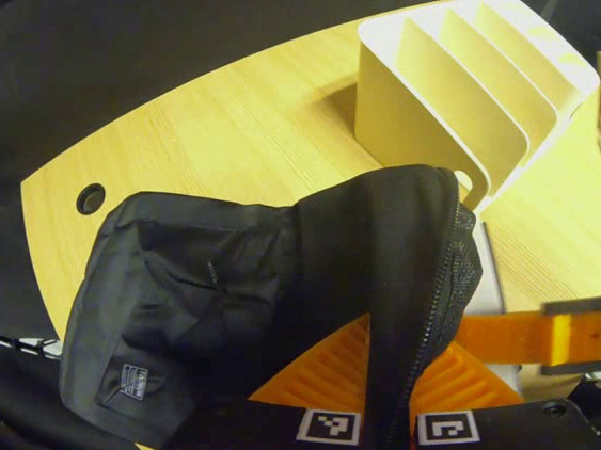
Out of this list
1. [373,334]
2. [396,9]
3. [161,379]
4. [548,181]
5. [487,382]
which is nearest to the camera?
[487,382]

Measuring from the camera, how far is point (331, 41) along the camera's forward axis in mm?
591

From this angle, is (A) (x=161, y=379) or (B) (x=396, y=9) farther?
(B) (x=396, y=9)

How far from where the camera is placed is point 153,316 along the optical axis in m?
0.31

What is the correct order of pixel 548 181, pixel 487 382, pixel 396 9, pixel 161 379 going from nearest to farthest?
pixel 487 382 → pixel 161 379 → pixel 548 181 → pixel 396 9

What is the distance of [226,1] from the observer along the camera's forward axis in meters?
0.42

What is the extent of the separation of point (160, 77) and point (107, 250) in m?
0.37

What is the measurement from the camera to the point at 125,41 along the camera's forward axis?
0.39m

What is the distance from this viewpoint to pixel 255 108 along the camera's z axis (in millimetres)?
518

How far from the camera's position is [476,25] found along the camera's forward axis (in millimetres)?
392

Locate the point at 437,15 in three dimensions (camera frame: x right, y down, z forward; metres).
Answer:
(0.168, -0.318, 0.348)

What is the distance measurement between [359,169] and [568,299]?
0.36 metres

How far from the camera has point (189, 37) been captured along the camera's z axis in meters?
0.46

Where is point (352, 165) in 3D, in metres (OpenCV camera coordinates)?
(0.070, -0.092, 0.456)

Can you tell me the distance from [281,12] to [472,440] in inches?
25.98

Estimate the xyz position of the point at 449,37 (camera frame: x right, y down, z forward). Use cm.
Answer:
(19.4, -29.4, 37.1)

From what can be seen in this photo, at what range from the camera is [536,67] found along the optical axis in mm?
364

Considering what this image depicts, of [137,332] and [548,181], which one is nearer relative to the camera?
[137,332]

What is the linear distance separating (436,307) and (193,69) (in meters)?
0.60

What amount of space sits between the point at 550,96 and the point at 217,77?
22.38 inches

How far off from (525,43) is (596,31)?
69.6 cm

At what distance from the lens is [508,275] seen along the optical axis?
0.37 m

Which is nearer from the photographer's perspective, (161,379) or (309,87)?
(161,379)
